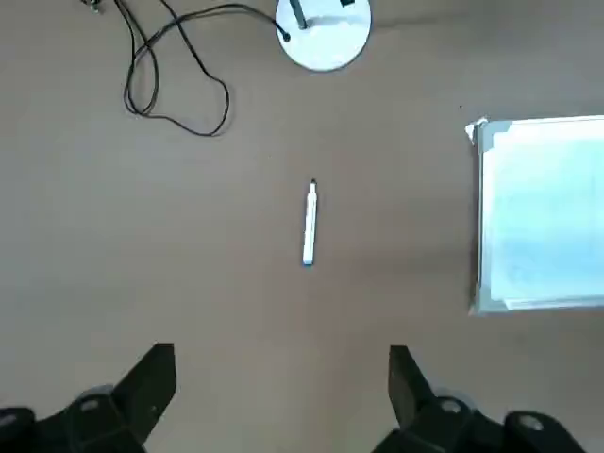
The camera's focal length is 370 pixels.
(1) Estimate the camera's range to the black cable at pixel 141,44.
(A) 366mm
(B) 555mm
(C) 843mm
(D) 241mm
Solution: B
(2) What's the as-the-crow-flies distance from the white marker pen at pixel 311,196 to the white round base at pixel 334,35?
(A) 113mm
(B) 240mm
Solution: B
